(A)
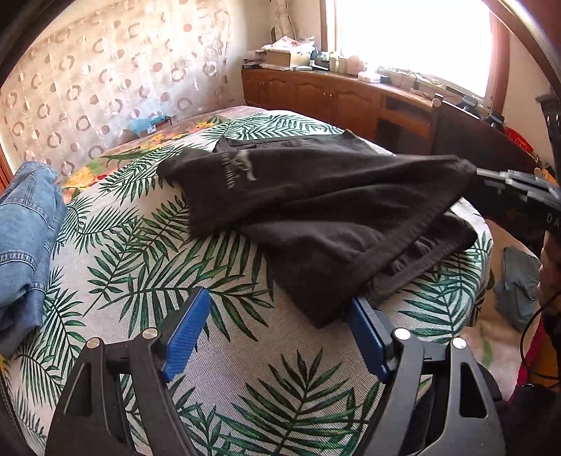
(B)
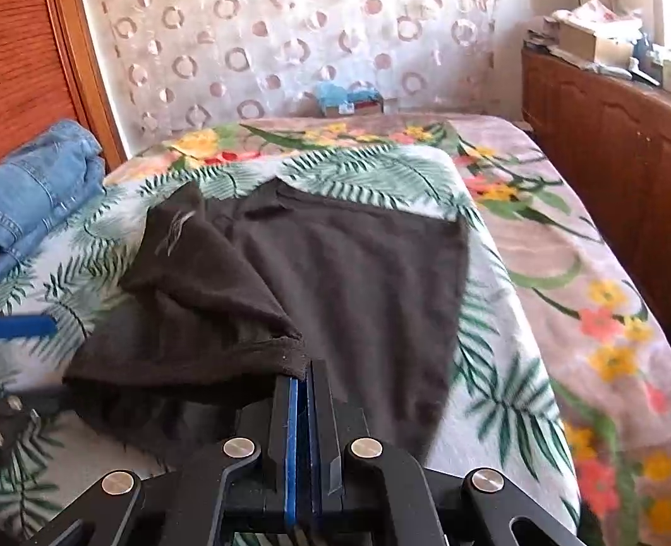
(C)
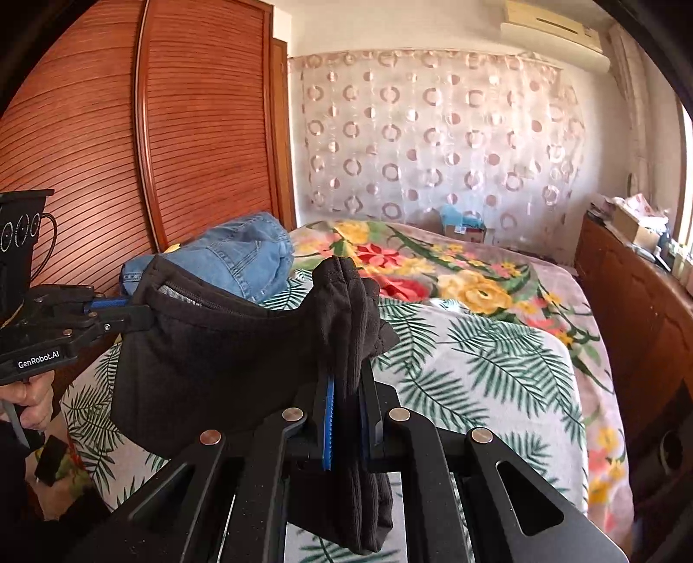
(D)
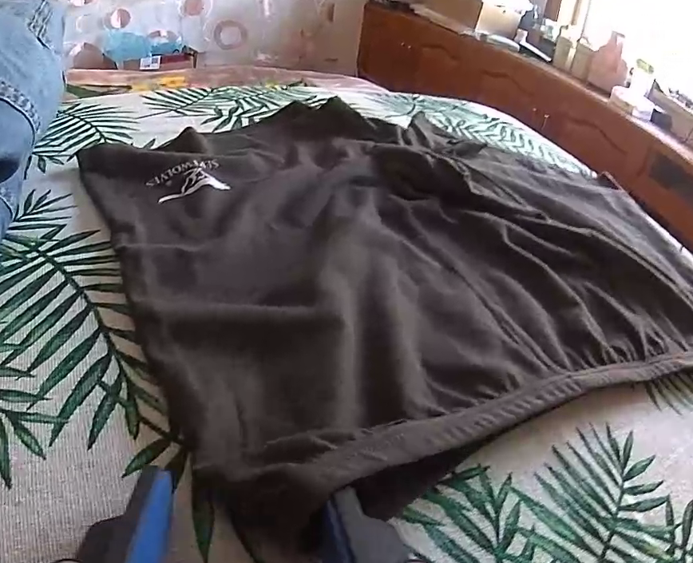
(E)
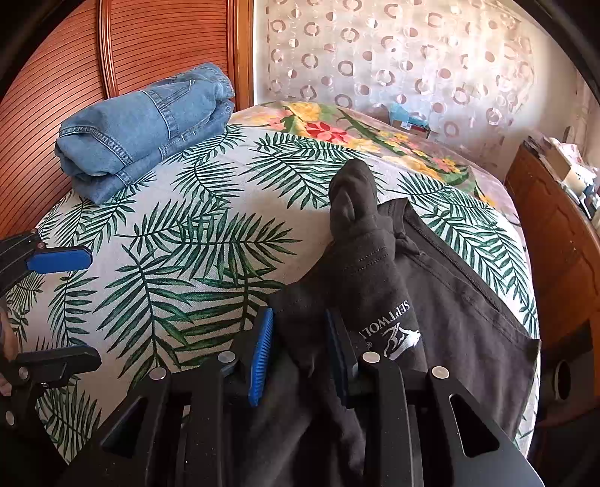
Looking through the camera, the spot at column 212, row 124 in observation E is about 0.285 metres away.
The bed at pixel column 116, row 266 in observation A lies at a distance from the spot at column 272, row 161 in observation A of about 0.183 metres.
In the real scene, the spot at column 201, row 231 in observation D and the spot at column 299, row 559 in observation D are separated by 0.146 metres, point to point.
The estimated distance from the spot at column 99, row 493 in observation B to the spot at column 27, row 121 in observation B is 1.373 metres.
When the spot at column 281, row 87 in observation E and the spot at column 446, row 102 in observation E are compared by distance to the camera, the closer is the spot at column 446, row 102 in observation E.
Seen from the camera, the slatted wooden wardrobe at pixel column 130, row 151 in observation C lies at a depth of 0.581 metres.
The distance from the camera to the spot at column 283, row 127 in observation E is 0.933 metres.
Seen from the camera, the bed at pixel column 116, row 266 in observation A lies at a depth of 0.167 metres.
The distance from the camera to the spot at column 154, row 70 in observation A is 1.210 metres.
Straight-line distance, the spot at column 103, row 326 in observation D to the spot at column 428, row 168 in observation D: 0.199 metres.
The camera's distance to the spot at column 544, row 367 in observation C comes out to 0.276 metres.
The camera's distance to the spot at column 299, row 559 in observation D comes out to 0.112 metres.
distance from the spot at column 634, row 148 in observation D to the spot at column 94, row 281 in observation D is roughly 1.462 metres
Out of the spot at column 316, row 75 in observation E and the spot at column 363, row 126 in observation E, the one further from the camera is the spot at column 316, row 75 in observation E.
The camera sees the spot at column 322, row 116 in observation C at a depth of 1.852 metres.
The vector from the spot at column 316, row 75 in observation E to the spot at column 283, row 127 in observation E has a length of 1.132 metres.
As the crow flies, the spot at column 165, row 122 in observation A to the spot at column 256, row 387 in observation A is 1.917 metres.
